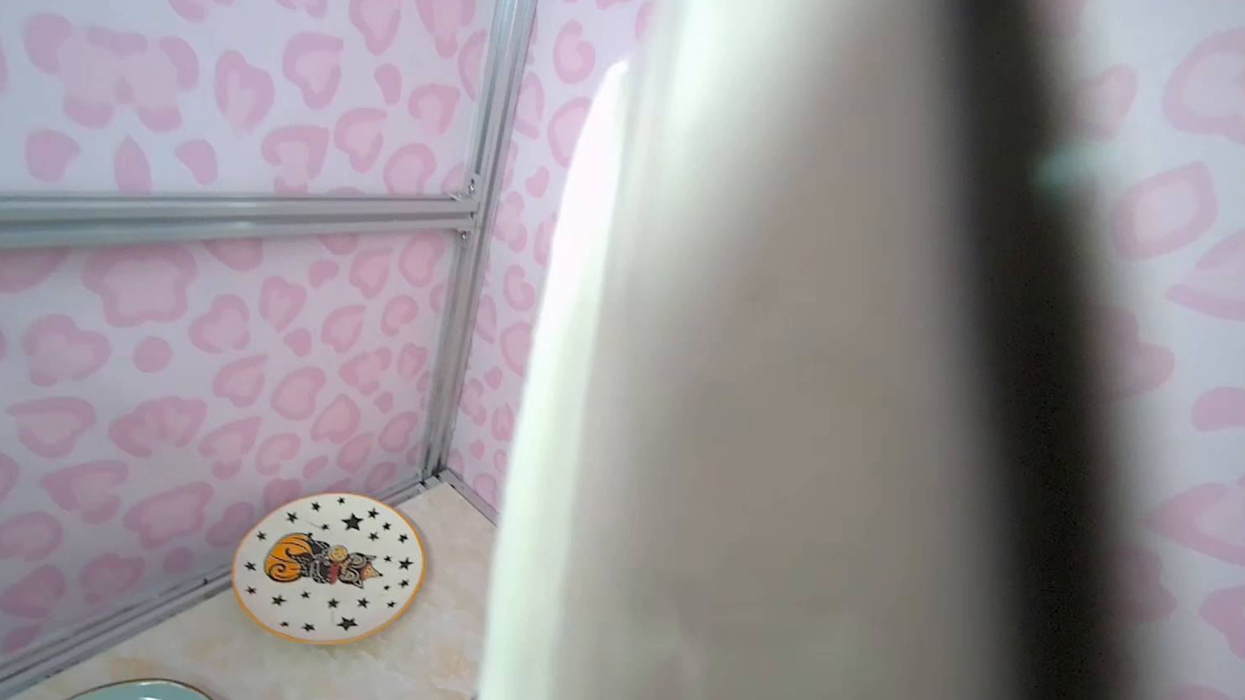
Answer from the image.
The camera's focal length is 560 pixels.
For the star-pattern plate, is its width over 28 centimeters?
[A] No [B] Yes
A
